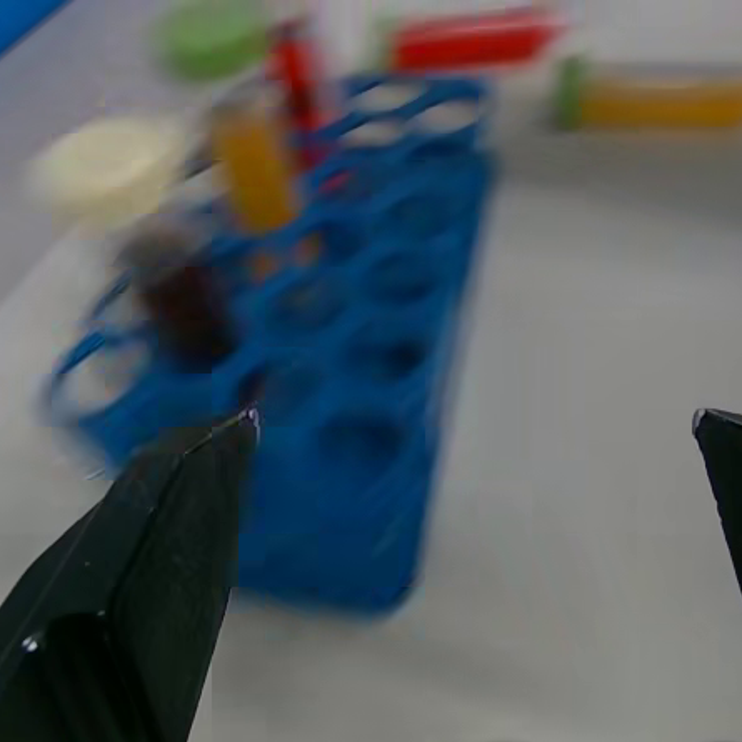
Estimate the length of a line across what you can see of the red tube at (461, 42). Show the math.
Actual span ≈ 10.4 cm
Opposite edges: (391, 50), (558, 32)
Span in pixels = √((558 - 391)² + (50 - 32)²) = 168 px
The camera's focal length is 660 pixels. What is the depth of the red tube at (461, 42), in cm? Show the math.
Distance = focal length × actual span / span in pixels = 660 × 10.4 / 168 = 40.9 cm
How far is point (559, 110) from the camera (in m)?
0.352
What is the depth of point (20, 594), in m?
0.061
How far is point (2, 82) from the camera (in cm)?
43.5
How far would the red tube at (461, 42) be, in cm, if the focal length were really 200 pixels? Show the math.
Distance = focal length × actual span / span in pixels = 200 × 10.4 / 168 = 12.4 cm
